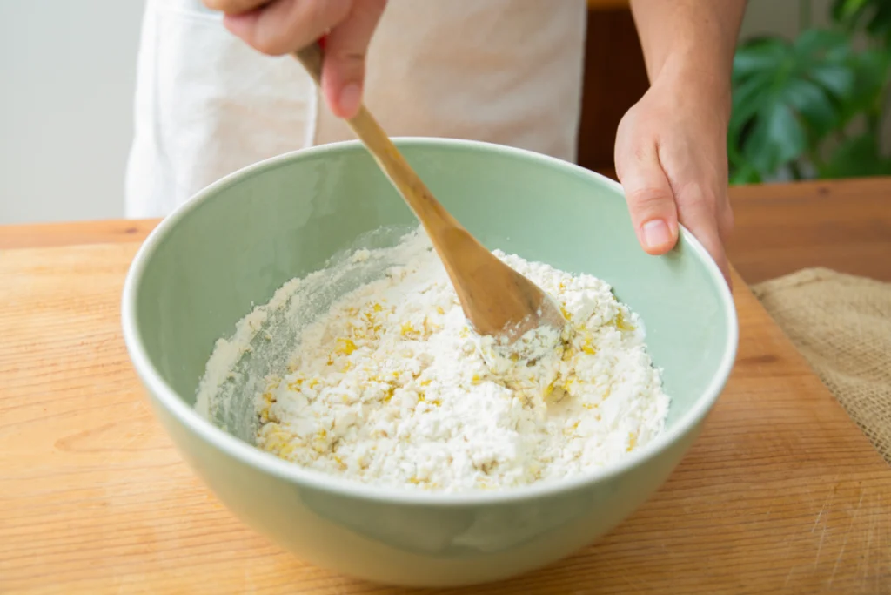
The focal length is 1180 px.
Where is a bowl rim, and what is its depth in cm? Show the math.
Location: (398, 493)
Opposite edges: (125, 333), (727, 377)
Size in pixels = sqrt((727 - 125)^2 + (377 - 333)^2) = 604 px
True size: about 26.0 cm
Distance = focal length * true size / size in pixels = 1180 * 26.0 / 604 = 50.8 cm
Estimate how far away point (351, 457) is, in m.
0.579
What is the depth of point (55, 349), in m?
0.690
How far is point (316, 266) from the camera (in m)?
0.700
